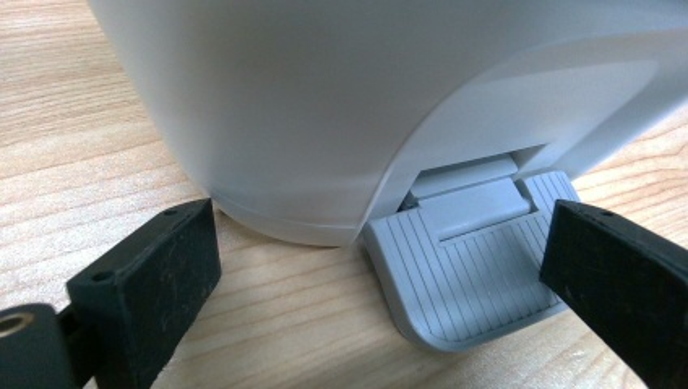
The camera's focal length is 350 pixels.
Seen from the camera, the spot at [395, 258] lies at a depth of 9.6 cm.
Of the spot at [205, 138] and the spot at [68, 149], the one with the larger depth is the spot at [68, 149].
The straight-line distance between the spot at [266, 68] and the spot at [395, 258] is 6.4 cm.
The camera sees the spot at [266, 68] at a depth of 4.7 cm.
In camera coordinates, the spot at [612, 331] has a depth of 6.8 cm.
